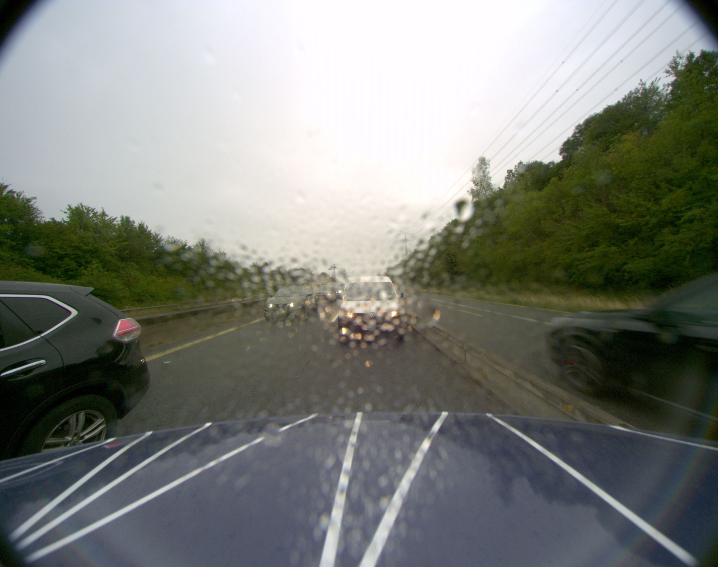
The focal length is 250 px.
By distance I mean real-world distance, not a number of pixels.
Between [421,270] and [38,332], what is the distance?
176 feet

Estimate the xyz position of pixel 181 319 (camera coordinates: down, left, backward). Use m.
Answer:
(1.11, 6.09, -8.58)

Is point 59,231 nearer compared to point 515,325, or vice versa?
point 515,325

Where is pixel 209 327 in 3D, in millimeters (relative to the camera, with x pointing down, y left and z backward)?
(1606, 5945, -9955)

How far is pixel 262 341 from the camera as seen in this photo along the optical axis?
7.80 m

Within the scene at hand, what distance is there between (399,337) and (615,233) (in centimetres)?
1766

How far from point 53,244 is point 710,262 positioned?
50.6m

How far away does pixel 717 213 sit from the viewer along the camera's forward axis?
397 inches

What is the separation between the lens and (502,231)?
29620 millimetres

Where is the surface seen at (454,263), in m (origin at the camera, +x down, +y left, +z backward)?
(-3.10, -12.81, -34.20)

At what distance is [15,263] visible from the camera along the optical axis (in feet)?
77.5

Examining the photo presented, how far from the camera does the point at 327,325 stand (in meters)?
10.3

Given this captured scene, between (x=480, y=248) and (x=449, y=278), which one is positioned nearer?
(x=480, y=248)

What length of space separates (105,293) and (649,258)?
4392 cm

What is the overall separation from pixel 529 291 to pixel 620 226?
646 centimetres

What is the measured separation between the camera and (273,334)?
348 inches

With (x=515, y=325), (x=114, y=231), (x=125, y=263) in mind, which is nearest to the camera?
(x=515, y=325)

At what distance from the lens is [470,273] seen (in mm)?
29434

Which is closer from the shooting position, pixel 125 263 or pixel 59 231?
pixel 59 231

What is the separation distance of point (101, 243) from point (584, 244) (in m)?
47.6

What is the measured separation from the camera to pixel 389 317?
6.27 meters

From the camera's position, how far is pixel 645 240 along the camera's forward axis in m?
12.8

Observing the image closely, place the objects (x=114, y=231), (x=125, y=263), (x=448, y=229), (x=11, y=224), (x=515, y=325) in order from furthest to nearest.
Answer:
1. (x=448, y=229)
2. (x=125, y=263)
3. (x=114, y=231)
4. (x=11, y=224)
5. (x=515, y=325)
